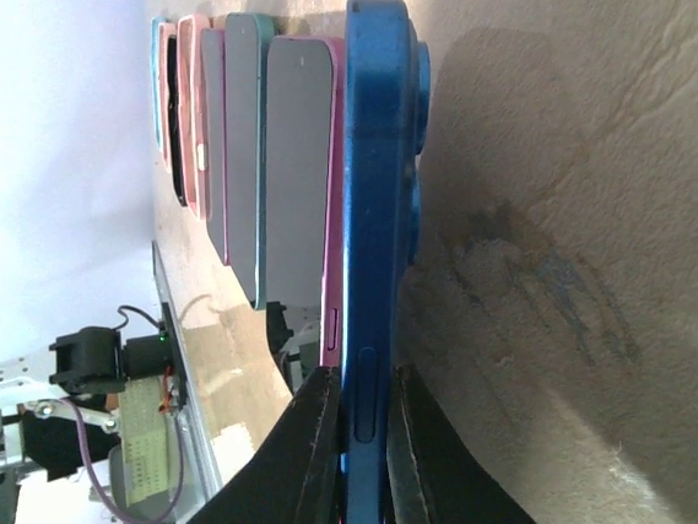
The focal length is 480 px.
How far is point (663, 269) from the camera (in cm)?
7.0
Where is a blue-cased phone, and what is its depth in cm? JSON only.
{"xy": [388, 64], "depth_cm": 5.9}
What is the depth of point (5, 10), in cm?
72.5
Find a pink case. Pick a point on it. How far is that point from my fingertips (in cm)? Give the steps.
Where the fingertips would meet: pixel (365, 394), depth ≈ 9.6 cm
Pink case: pixel (196, 179), depth ≈ 36.7 cm
Ahead = object depth - fingertip depth = 36.7 - 9.6 = 27.1 cm
Right of the fingertips ≈ -12.7 cm
Down from the fingertips ≈ -6.9 cm
Straight-line distance = √(ahead² + right² + down²) = √(27.1² + (-12.7)² + (-6.9)²) = 30.7 cm
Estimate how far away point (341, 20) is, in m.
0.156
